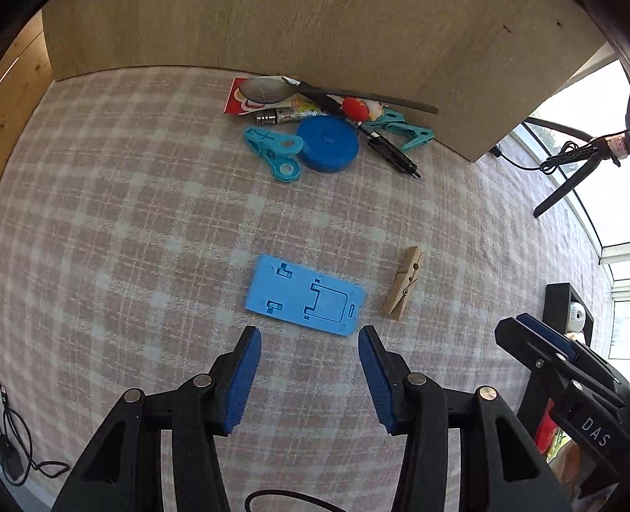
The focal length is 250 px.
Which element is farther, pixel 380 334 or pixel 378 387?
pixel 380 334

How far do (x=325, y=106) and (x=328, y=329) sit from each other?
172 millimetres

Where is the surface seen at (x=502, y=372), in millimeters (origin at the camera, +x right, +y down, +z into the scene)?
(212, 129, 199)

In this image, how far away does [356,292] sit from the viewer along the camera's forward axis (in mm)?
163

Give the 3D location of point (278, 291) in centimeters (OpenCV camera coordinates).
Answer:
(-2.2, 2.2, 15.0)

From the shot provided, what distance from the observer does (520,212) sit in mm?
234

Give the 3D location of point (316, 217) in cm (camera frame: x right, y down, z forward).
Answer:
(0.1, -2.5, 16.3)

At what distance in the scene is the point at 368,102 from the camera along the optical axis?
0.176 metres

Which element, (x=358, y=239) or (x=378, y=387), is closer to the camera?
(x=378, y=387)

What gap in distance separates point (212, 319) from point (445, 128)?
0.255m

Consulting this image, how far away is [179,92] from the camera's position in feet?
0.486

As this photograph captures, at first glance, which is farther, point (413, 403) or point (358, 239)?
point (358, 239)

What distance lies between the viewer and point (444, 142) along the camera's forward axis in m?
0.210

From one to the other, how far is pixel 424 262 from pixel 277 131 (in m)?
0.151

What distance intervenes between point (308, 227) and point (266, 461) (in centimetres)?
17.1

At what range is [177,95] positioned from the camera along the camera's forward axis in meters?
0.148

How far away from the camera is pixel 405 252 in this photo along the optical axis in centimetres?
17.9

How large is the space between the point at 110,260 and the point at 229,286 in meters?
0.089

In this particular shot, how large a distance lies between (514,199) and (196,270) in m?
0.347

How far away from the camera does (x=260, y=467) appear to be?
0.130m

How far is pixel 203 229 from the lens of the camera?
144mm
